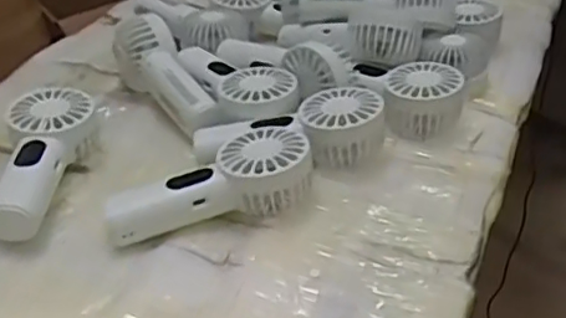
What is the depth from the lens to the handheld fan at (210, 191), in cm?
46.2
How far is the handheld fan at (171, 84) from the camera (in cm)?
56.2
